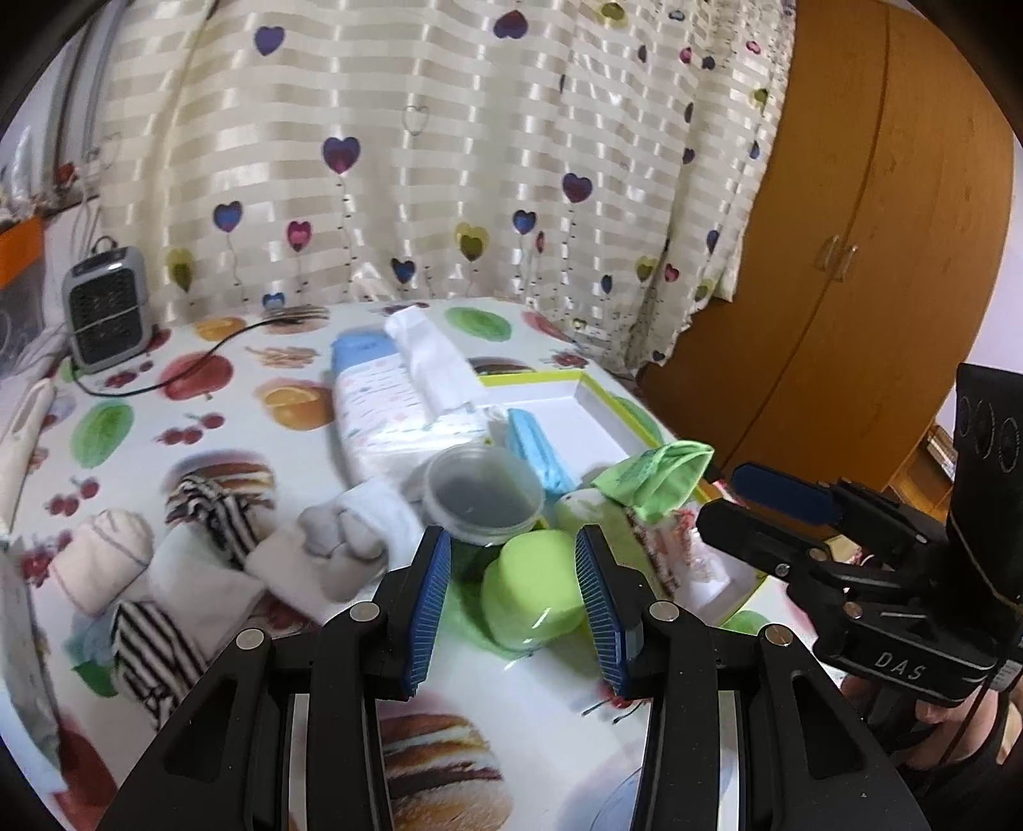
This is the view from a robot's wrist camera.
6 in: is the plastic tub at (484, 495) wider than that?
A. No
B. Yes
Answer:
A
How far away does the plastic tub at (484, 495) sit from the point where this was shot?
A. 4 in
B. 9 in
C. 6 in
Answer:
B
